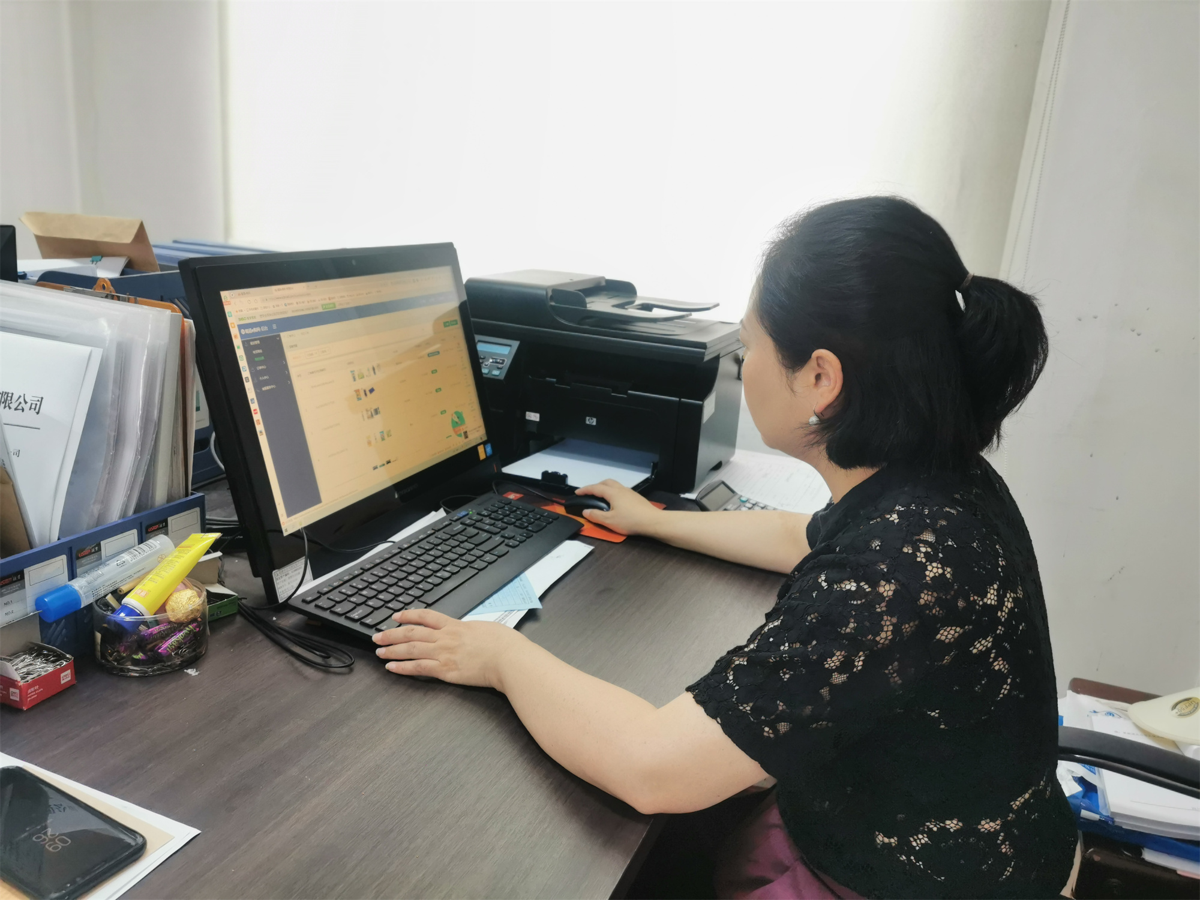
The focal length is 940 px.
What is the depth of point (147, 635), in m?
0.88
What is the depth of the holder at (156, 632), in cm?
91.2
